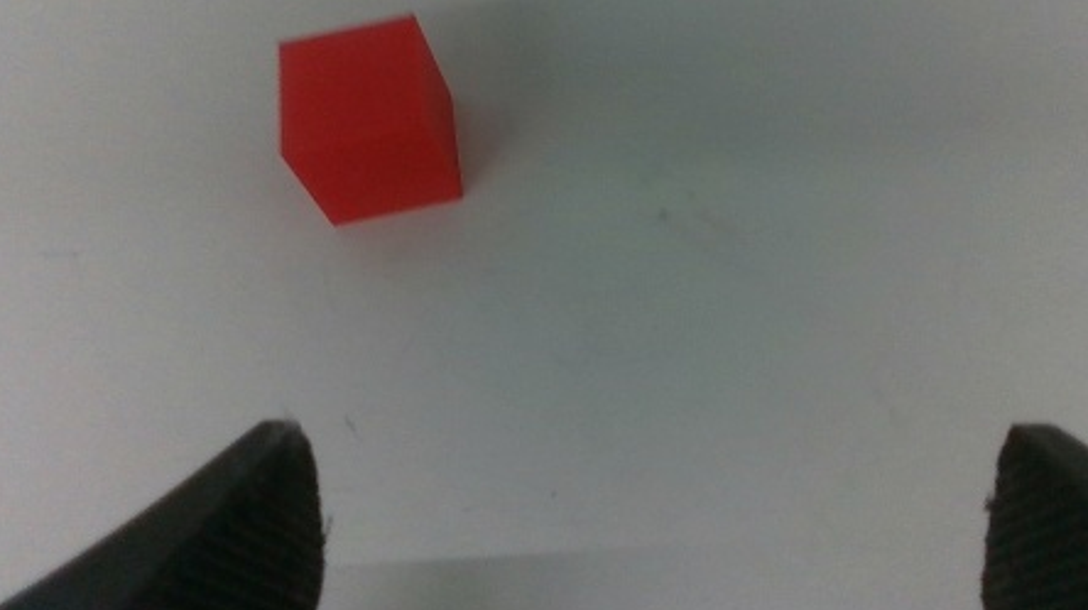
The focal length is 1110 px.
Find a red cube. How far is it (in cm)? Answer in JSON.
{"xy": [368, 121], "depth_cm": 36.7}
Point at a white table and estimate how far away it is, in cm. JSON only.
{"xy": [844, 204], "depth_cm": 38.8}
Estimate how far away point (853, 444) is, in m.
0.347
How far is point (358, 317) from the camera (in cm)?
39.1
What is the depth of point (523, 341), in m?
0.379
